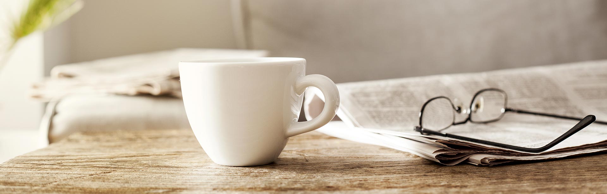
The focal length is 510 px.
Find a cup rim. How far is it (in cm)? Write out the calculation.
Location: (246, 61)
Edges: (179, 62), (304, 59)
Size in the image = √((304 - 179)² + (62 - 59)²) = 125 px
Real size ≈ 8.5 cm
Distance from the camera = focal length × real size / size in the image = 510 × 8.5 / 125 = 34.7 cm
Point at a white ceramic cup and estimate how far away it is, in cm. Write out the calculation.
Location: (250, 106)
Edges: (186, 109), (338, 101)
Size in the image = √((338 - 186)² + (109 - 101)²) = 152 px
Real size ≈ 9.3 cm
Distance from the camera = focal length × real size / size in the image = 510 × 9.3 / 152 = 31.2 cm
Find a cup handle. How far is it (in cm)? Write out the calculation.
Location: (326, 110)
Edges: (305, 132), (326, 76)
Size in the image = √((326 - 305)² + (132 - 76)²) = 60 px
Real size ≈ 3.7 cm
Distance from the camera = focal length × real size / size in the image = 510 × 3.7 / 60 = 31.4 cm
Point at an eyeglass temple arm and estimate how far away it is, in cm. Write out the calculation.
Location: (517, 148)
Edges: (415, 129), (595, 119)
Size in the image = √((595 - 415)² + (129 - 119)²) = 180 px
Real size ≈ 12.2 cm
Distance from the camera = focal length × real size / size in the image = 510 × 12.2 / 180 = 34.6 cm
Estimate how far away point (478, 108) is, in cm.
49.7
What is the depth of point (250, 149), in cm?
32.2
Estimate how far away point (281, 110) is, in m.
0.32
